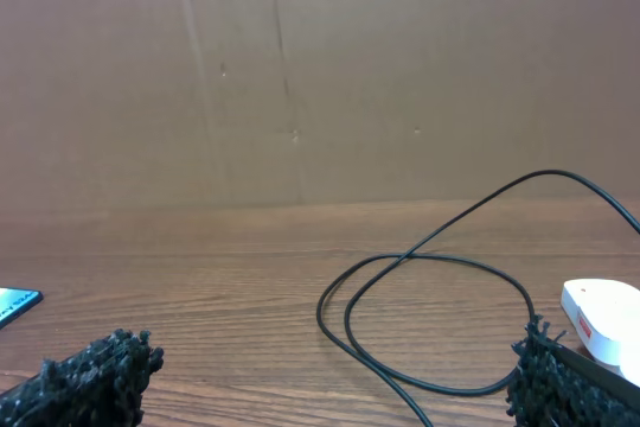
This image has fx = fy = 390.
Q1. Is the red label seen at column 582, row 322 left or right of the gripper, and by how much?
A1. 19.1 cm to the right.

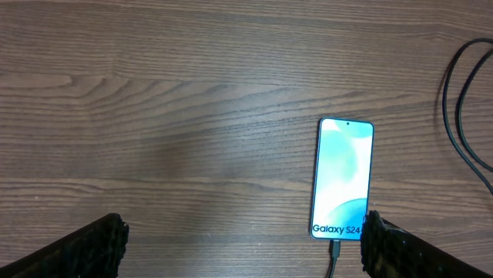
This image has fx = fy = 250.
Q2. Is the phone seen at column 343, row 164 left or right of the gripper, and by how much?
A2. 12.7 cm to the right.

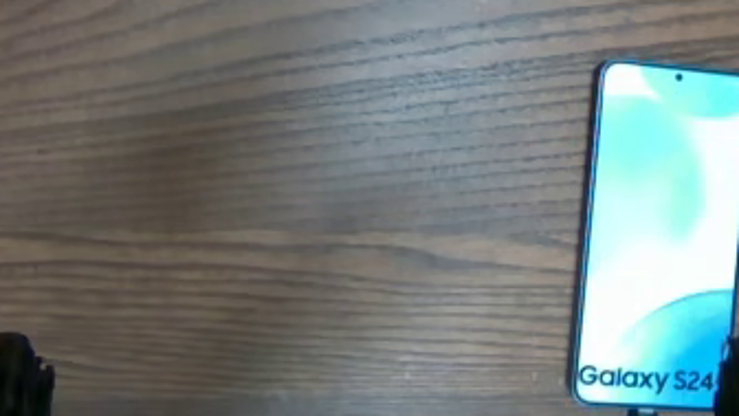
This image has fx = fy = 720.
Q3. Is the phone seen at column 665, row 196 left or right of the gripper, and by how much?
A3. 12.7 cm to the right.

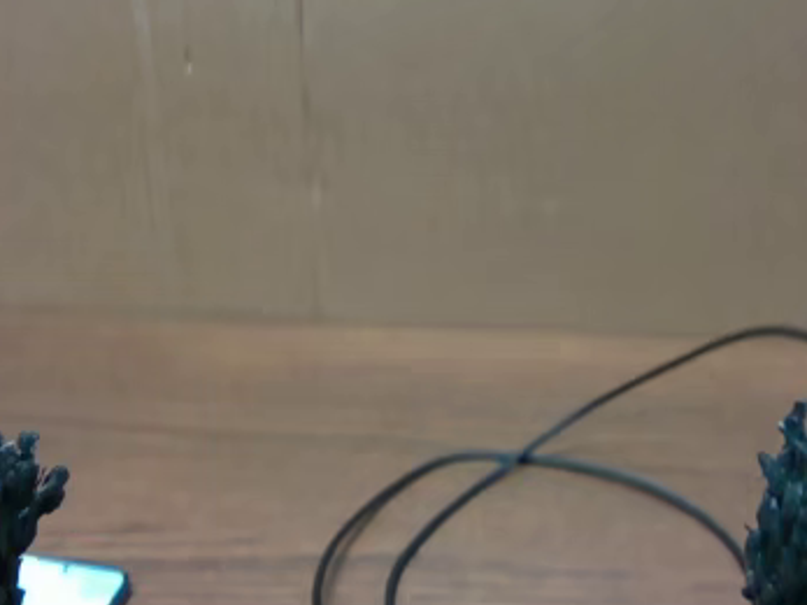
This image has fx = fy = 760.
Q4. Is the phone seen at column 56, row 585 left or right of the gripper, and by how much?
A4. 18.1 cm to the left.

